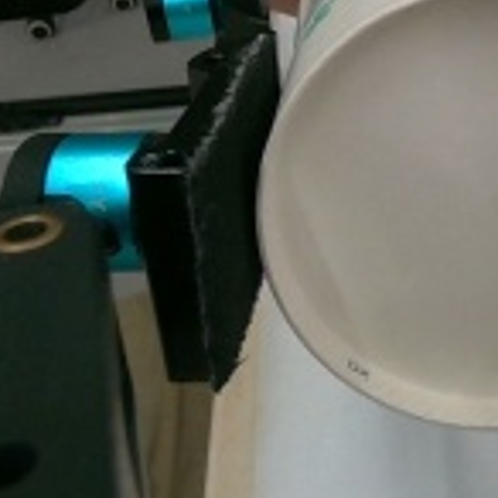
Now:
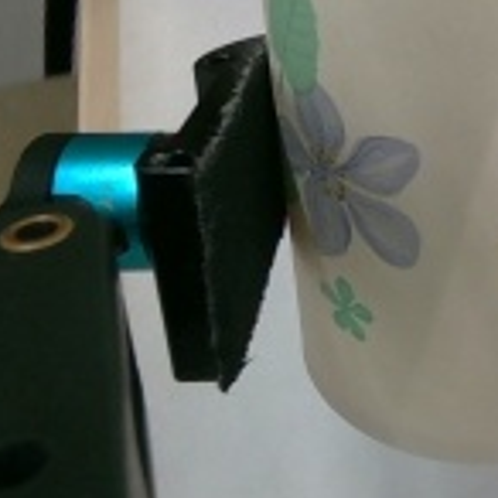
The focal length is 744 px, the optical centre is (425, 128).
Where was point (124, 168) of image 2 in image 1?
on the gripper
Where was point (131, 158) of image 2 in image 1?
on the gripper
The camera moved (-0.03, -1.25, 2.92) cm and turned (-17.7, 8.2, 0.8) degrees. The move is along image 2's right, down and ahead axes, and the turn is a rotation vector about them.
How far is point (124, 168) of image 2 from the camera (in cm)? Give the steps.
Same point in image 1: it moves with the camera, so can't triangulate
Depth ≈ 7.1 cm
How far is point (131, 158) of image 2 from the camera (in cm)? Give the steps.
Same point in image 1: it moves with the camera, so can't triangulate
Depth ≈ 7.2 cm
